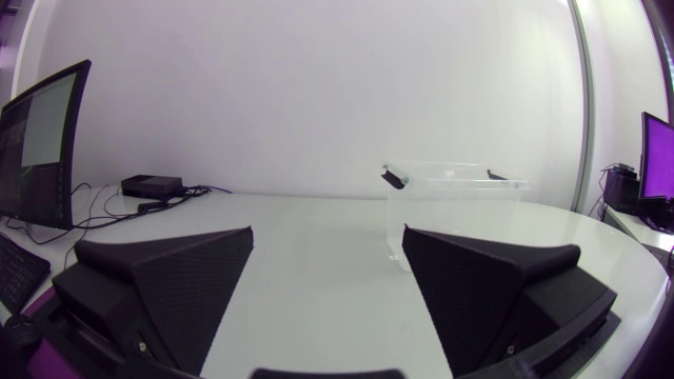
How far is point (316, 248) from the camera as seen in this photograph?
0.472m

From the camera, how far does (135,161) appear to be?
2.567 feet

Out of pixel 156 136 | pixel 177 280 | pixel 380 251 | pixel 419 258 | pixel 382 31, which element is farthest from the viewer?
pixel 156 136

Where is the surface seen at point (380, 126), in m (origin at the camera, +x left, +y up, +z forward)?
(-0.175, 0.147, 0.757)

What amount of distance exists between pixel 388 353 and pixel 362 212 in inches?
18.94

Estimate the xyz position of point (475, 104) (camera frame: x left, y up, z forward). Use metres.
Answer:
(-0.546, 0.246, 0.732)

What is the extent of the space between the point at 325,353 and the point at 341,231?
349 millimetres

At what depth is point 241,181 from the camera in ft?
2.627

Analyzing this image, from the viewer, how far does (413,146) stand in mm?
772

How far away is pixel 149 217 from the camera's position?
523 mm

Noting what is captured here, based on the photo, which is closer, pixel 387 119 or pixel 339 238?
pixel 339 238

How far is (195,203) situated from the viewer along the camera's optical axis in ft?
2.198

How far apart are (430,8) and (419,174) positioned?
62.8 centimetres

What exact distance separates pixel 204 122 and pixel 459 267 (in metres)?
0.860

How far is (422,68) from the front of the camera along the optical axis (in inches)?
27.90

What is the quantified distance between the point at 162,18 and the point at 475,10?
1250 mm

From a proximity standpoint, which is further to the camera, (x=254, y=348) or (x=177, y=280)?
(x=254, y=348)

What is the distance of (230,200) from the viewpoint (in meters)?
0.725

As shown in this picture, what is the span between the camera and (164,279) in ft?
0.154

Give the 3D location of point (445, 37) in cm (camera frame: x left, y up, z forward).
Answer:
(-42.4, 47.9, 67.7)

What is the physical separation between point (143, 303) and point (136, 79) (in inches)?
42.70

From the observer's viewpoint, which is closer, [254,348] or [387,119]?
[254,348]

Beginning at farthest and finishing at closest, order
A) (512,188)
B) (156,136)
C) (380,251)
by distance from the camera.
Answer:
1. (156,136)
2. (380,251)
3. (512,188)
